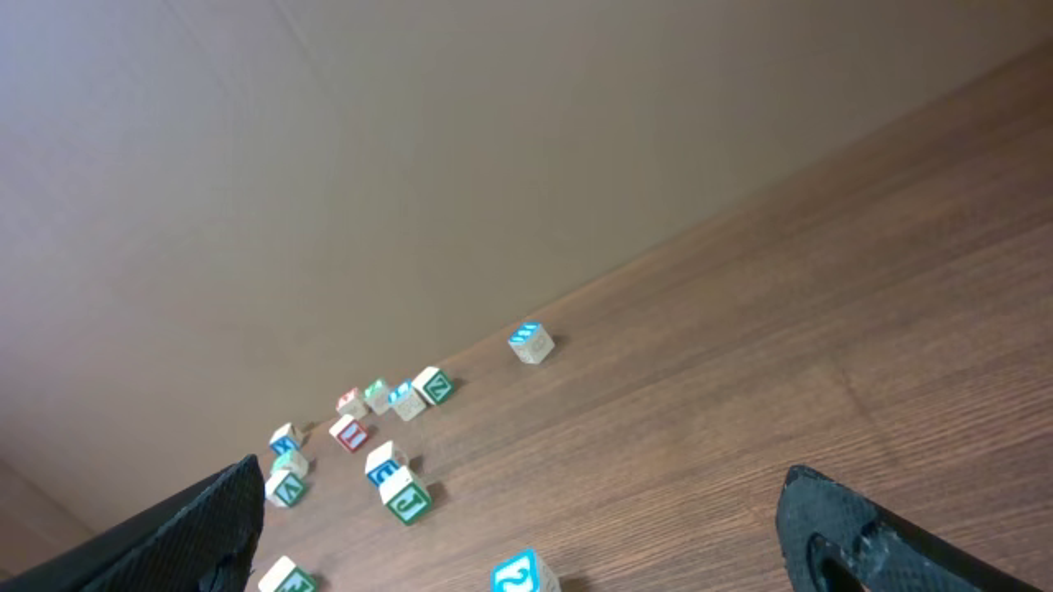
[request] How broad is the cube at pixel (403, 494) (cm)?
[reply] ~4.3 centimetres.
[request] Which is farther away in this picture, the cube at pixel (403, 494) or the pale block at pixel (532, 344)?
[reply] The pale block.
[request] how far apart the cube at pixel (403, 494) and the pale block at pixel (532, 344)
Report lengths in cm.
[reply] ~18.6 centimetres.
